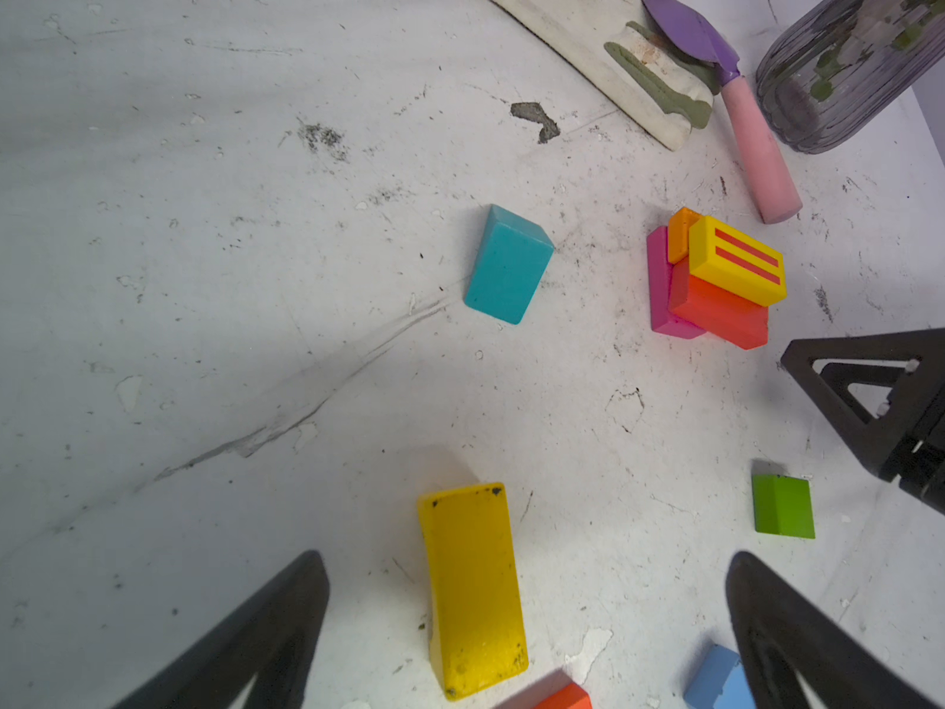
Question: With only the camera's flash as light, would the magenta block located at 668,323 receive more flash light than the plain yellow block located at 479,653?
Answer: no

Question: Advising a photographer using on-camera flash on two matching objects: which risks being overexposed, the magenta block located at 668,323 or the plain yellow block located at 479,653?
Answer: the plain yellow block

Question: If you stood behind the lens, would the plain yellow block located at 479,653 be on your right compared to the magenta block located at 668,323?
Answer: no

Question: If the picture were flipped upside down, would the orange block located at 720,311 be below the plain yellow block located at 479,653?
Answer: yes

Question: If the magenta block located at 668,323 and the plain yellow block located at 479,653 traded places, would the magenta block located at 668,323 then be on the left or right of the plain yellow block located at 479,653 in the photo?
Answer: left

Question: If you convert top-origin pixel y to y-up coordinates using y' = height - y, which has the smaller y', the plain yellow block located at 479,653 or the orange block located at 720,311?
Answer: the plain yellow block

